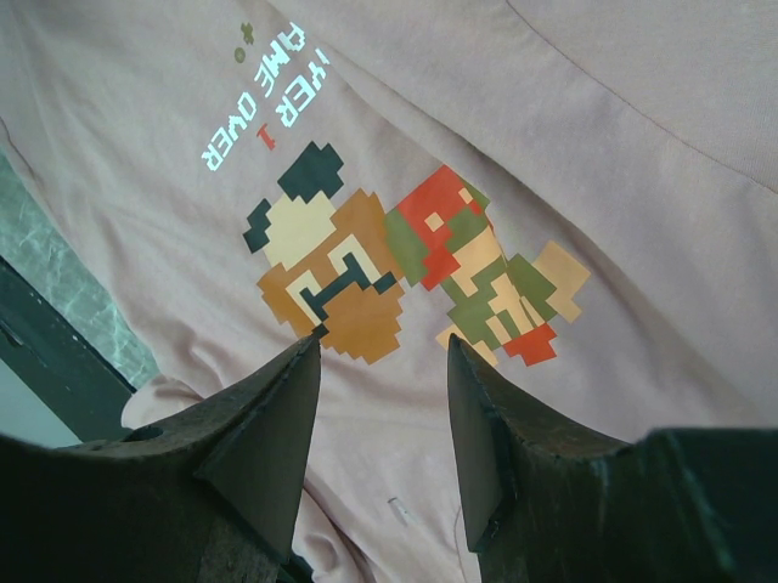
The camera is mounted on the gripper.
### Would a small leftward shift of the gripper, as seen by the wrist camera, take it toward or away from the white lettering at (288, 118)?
Toward.

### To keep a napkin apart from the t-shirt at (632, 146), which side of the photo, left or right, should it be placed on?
Left.

